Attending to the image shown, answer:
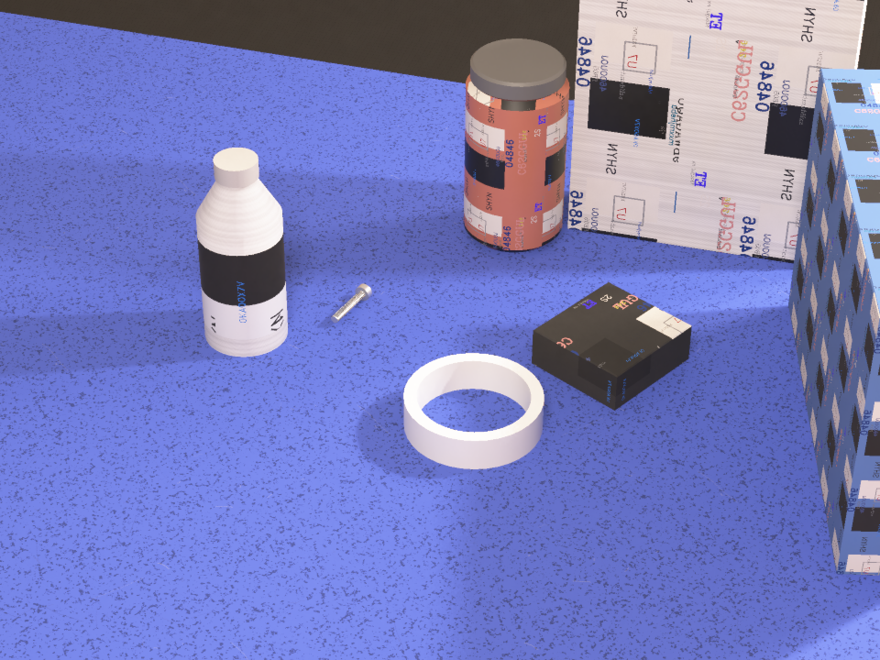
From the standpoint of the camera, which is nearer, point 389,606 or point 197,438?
point 389,606

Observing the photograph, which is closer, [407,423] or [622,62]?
[407,423]

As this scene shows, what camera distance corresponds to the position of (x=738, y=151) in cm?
146.3

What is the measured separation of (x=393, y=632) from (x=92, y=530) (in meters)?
0.209

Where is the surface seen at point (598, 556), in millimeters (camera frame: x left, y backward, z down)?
(-98, -1251, 140)

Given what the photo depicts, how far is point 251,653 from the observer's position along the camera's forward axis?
1.183m

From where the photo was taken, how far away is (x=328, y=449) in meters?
1.332

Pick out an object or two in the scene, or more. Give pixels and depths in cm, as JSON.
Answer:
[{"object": "bolt", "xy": [353, 302], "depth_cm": 145.1}, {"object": "bottle", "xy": [241, 259], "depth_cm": 136.2}]

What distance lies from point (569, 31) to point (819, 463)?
216.2 cm

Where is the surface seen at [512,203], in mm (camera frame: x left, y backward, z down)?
(-53, -1484, -92)

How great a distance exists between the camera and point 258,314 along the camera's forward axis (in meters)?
1.393

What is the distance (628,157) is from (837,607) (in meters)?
0.414

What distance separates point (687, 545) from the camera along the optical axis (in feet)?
4.131

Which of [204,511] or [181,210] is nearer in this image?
[204,511]

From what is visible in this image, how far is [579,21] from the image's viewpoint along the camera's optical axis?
143.6cm

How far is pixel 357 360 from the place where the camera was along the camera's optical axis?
1.409 metres

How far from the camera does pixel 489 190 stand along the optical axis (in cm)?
148.3

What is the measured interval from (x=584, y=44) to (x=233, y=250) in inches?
11.73
